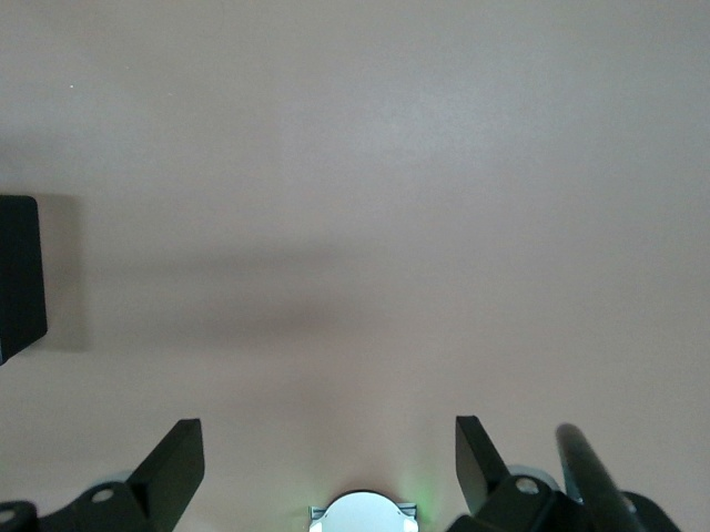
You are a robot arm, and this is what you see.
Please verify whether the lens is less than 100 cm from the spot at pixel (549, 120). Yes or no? Yes.
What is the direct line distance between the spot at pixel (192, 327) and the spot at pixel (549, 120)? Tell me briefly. It comes to 62.4 cm.
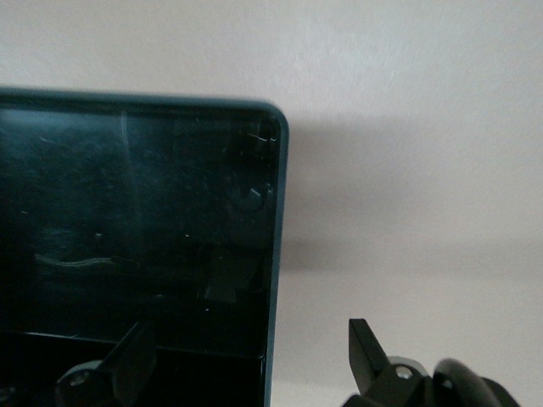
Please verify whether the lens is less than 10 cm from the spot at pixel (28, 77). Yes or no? No.
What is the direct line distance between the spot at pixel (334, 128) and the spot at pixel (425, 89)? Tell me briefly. It comes to 6.9 cm.
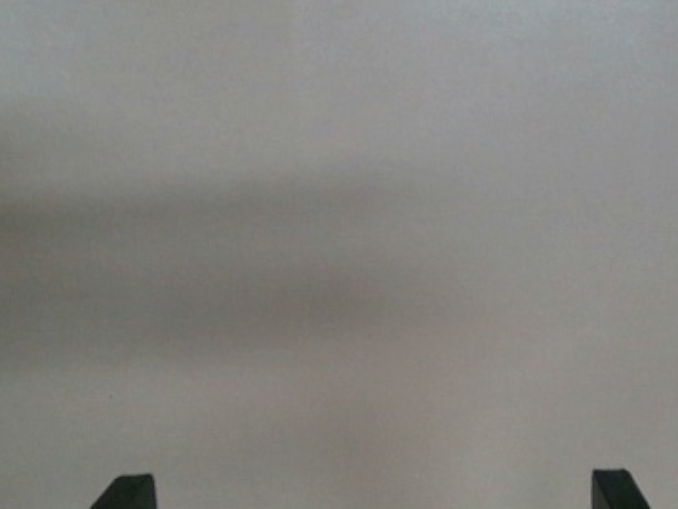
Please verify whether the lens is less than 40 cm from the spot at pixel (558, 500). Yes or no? No.
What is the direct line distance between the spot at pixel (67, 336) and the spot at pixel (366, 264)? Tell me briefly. It comes to 29.2 cm.
